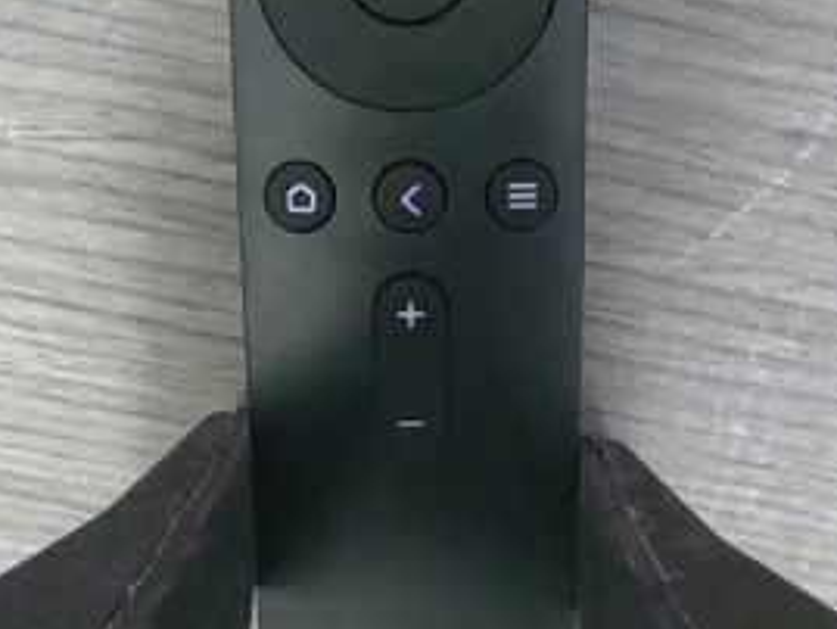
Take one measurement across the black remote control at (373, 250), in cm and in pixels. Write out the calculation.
Real size ≈ 3.7 cm
Edges: (244, 250), (583, 250)
Size in pixels = 583 - 244 = 339 px
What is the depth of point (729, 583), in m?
0.10
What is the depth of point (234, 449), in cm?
13.4
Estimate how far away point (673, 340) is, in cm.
14.7
